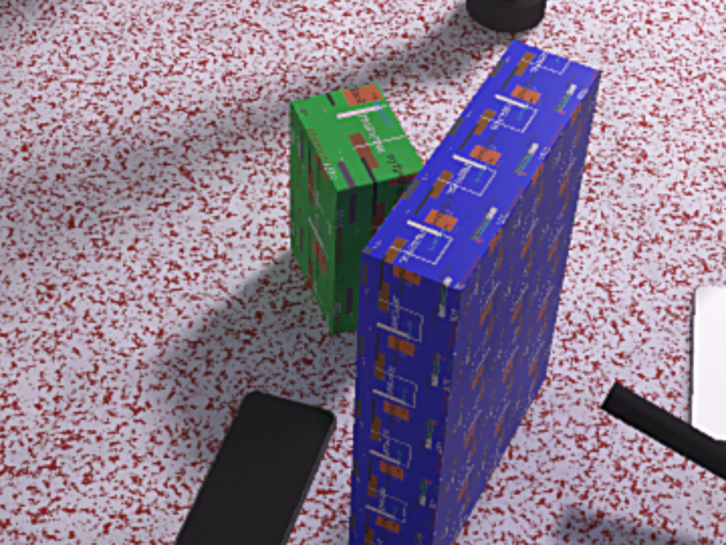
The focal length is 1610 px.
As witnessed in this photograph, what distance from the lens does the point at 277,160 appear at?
1.32 m

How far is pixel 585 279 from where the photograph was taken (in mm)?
1239

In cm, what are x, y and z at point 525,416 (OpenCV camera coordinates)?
(11.6, 10.3, 114.7)

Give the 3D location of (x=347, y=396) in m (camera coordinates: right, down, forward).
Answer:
(-0.011, 0.088, 1.155)

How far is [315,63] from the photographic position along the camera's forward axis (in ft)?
4.59

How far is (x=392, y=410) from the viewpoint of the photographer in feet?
3.05

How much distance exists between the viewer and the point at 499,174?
35.07 inches

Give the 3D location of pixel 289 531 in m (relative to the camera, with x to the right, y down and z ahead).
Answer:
(-0.048, 0.171, 1.069)

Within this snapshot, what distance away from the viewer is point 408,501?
98.5 cm

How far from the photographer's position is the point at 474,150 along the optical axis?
903 millimetres

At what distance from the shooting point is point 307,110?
113.6 cm

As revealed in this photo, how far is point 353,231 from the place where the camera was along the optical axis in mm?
1117
